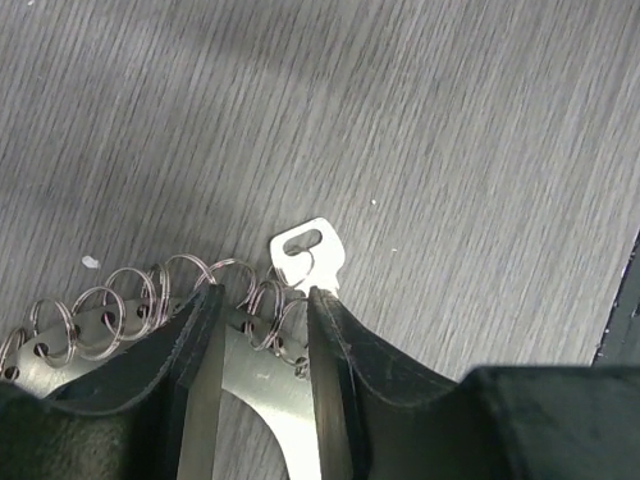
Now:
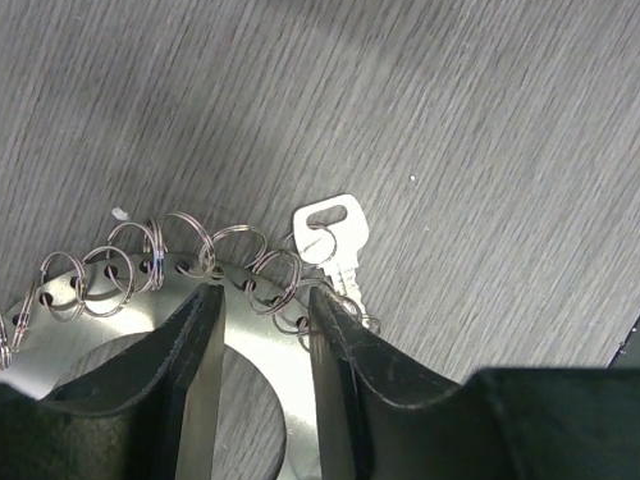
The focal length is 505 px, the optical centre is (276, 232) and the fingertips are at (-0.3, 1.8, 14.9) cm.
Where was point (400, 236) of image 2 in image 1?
[369, 259]
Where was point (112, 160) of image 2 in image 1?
[79, 209]
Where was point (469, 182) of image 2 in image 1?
[427, 201]
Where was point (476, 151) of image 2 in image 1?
[430, 171]
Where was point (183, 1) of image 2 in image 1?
[140, 55]
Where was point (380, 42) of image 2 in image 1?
[328, 79]
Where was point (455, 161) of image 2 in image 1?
[411, 183]
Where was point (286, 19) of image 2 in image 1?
[237, 64]
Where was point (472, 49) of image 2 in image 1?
[413, 78]
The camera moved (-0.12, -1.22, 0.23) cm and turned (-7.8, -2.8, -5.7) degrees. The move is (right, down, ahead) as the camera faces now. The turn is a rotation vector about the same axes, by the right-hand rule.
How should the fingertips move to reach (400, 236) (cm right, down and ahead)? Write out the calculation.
Same point in image 1: (369, 259)
Lens distortion: small
Without the rotation = (369, 259) rotated by (7.8, 2.8, 5.7) degrees = (395, 201)
Shift in y = 201 − 236 = -35 px
Pixels from centre = 201 − 232 = -31 px
Depth = (focal length × move down − pixels from centre × move ahead) ÷ shift = (505 × (-1.22) − (-31) × 0.23) ÷ (-35) = (-616.1 − (-7.13)) ÷ (-35) = -608.97 ÷ (-35) = 17.4 cm
Right of the camera = (x − centre x) × depth ÷ focal length = (400 − 276) × 17.4 ÷ 505 = 4.3 cm
Down from the camera = (y − centre y) × depth ÷ focal length = (236 − 232) × 17.4 ÷ 505 = 0.1 cm
From the fingertips = (right, down, depth) − fingertips = (4.3, 0.1, 17.4) − (-0.3, 1.8, 14.9) = (4.6, -1.7, 2.5) cm
Is that point where the fingertips would close? no
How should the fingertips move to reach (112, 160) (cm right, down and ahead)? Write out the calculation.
Same point in image 1: (79, 209)
Lens distortion: small
Without the rotation = (79, 209) rotated by (7.8, 2.8, 5.7) degrees = (110, 122)
Shift in y = 122 − 160 = -38 px
Pixels from centre = 122 − 232 = -110 px
Depth = (focal length × move down − pixels from centre × move ahead) ÷ shift = (505 × (-1.22) − (-110) × 0.23) ÷ (-38) = (-616.1 − (-25.3)) ÷ (-38) = -590.8 ÷ (-38) = 15.5 cm
Right of the camera = (x − centre x) × depth ÷ focal length = (112 − 276) × 15.5 ÷ 505 = -5.0 cm
Down from the camera = (y − centre y) × depth ÷ focal length = (160 − 232) × 15.5 ÷ 505 = -2.2 cm
From the fingertips = (right, down, depth) − fingertips = (-5.0, -2.2, 15.5) − (-0.3, 1.8, 14.9) = (-4.7, -4.0, 0.6) cm
Is that point where the fingertips would close? no
